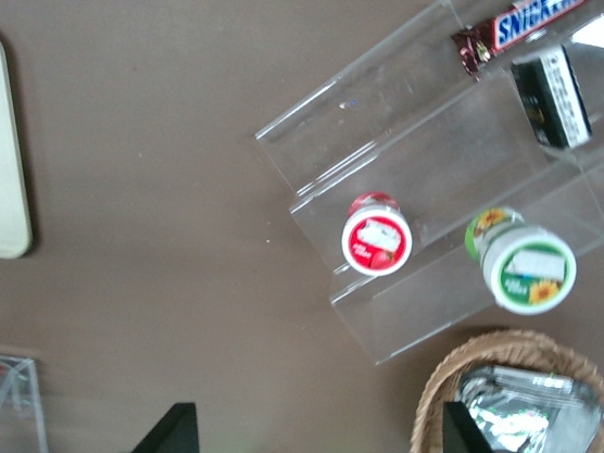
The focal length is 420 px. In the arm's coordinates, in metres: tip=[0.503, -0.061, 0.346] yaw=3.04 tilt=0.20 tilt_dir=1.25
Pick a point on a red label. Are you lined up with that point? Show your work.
Red label: pixel (378, 239)
Spot straight below the gripper: (346, 253)
Error right in the image ~ 0.025 m
Error up in the image ~ 0.011 m
Image right, in the arm's axes = (cos(yaw), sin(yaw)) = (cos(3.04), sin(3.04)) = (-0.995, 0.101)
Image up, in the arm's axes = (-sin(yaw), cos(yaw)) = (-0.101, -0.995)
Move = error right * image right + error up * image up = 0.025 * (-0.995, 0.101) + 0.011 * (-0.101, -0.995) = (-0.026, -0.008) m
New position = tip + move = (0.503, -0.061) + (-0.026, -0.008) = (0.477, -0.069) m
Distance to move = sqrt((-0.026)**2 + (-0.008)**2) = 0.027 m
Lined up (within 0.02 m)? 0.027 >= 0.02, so no
